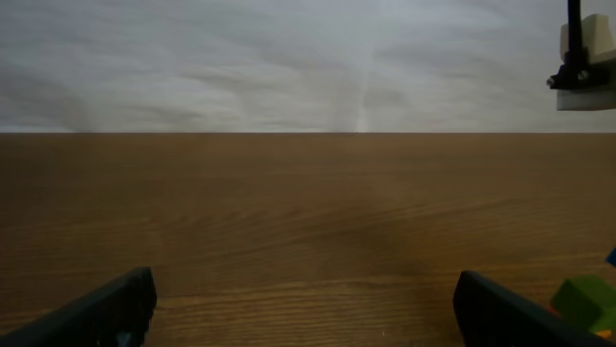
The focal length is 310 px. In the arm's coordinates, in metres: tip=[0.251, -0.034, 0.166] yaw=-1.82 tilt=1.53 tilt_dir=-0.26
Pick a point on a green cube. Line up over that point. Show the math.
Green cube: pixel (584, 298)
Spot straight below the gripper: below the image
Gap right in the image ≈ 0.199 m
Gap up in the image ≈ 0.092 m
Image right, in the arm's axes = (cos(yaw), sin(yaw)) = (cos(-1.82), sin(-1.82)) = (-0.247, -0.969)
Image up, in the arm's axes = (-sin(yaw), cos(yaw)) = (0.969, -0.247)
Move = gap right * image right + gap up * image up = 0.199 * (-0.247, -0.969) + 0.092 * (0.969, -0.247) = (0.040, -0.216) m
New position = tip + move = (0.251, -0.034) + (0.040, -0.216) = (0.291, -0.250) m
Distance to move = sqrt(0.040^2 + (-0.216)^2) = 0.220 m
Already lined up (within 0.02 m)? 0.220 >= 0.02, so no
